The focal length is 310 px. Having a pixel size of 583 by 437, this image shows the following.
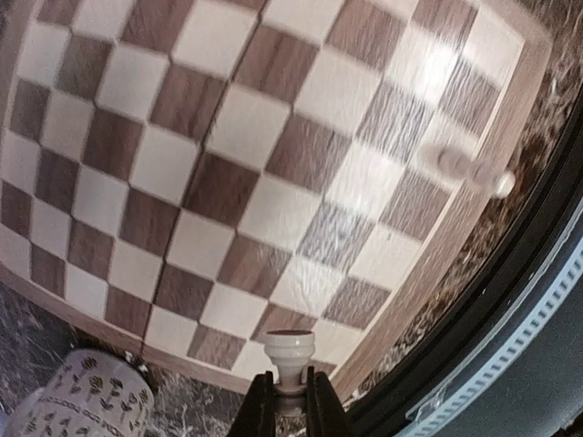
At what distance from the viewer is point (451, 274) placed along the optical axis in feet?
0.61

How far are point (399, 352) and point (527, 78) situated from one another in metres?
0.20

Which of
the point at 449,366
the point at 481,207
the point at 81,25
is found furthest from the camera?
the point at 449,366

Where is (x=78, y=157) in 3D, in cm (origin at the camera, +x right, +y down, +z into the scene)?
(-10.1, -3.1, 13.0)

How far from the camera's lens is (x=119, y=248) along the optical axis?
0.15 m

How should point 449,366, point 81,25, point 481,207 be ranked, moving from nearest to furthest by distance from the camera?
point 81,25
point 481,207
point 449,366

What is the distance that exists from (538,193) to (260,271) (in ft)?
0.64

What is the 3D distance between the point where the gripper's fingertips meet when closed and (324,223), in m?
0.08

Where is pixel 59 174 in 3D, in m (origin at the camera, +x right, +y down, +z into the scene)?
(-0.116, -0.024, 0.133)

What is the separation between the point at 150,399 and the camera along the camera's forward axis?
209 millimetres

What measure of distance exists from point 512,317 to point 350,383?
14.7 centimetres

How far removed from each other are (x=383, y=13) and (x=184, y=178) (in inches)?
4.56

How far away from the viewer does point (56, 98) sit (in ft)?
0.39

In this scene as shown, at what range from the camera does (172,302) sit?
0.16 m

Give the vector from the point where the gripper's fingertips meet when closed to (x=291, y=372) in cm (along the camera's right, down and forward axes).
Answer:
(0.0, -0.7, -0.4)

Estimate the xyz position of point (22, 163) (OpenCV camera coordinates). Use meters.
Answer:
(-0.145, -0.031, 0.130)

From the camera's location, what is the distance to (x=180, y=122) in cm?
12.7

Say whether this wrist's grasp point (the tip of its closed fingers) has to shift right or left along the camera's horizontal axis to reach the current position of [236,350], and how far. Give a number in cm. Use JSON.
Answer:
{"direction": "left", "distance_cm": 3.0}

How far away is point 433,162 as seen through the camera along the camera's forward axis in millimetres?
135

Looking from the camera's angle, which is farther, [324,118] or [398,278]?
[398,278]

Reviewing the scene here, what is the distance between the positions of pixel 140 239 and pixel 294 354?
9.9cm

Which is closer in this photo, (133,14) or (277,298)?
(133,14)

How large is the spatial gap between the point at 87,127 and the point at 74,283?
9.3 centimetres

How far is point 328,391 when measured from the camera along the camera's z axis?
0.249ft

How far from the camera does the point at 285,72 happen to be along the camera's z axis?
0.12 m

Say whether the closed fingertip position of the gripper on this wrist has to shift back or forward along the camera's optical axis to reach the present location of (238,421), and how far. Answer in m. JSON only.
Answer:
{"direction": "back", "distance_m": 0.029}

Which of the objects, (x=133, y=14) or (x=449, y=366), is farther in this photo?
(x=449, y=366)
